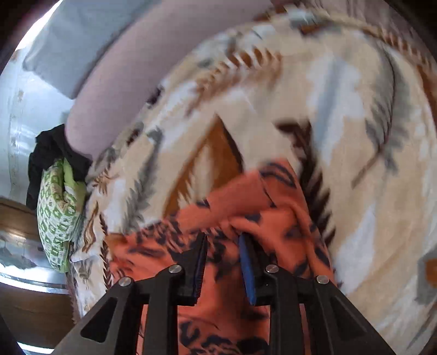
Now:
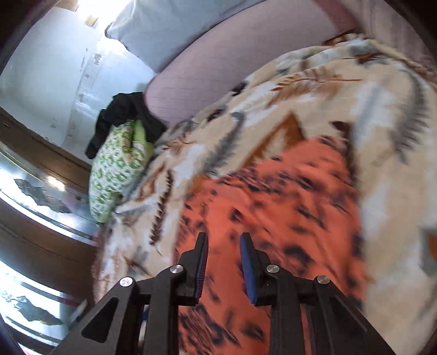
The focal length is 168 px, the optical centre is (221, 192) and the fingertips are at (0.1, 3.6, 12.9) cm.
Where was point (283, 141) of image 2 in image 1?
[210, 166]
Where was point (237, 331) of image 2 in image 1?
out of view
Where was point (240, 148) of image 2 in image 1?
[161, 181]
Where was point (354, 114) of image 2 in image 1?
[311, 105]
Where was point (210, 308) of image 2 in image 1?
out of view
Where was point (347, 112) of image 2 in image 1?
[300, 104]
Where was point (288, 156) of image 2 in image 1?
[218, 200]
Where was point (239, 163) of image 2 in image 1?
[163, 203]
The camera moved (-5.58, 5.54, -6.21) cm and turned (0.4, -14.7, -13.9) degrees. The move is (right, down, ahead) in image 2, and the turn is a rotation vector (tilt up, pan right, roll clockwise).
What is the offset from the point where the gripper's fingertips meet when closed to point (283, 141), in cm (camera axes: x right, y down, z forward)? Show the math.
In image 1: (210, 166)
Lens distortion: too large to triangulate
Depth by eye ≈ 24.7 cm
Right of the camera ≈ 9.9 cm
Down from the camera ≈ -8.1 cm
Offset = (right, down, depth) − fingertips = (9.9, -8.1, 24.7) − (0.1, 3.6, 12.9) = (9.8, -11.7, 11.8) cm
Between the fingers? no
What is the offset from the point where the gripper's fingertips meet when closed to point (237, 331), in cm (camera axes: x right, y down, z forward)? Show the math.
In image 1: out of view, so can't triangulate
Depth by eye ≈ 12.5 cm
Right of the camera ≈ 1.6 cm
Down from the camera ≈ 13.9 cm
Offset = (right, down, depth) − fingertips = (1.6, 13.9, 12.5) − (0.1, 3.6, 12.9) = (1.5, 10.3, -0.4) cm
Between the fingers? no
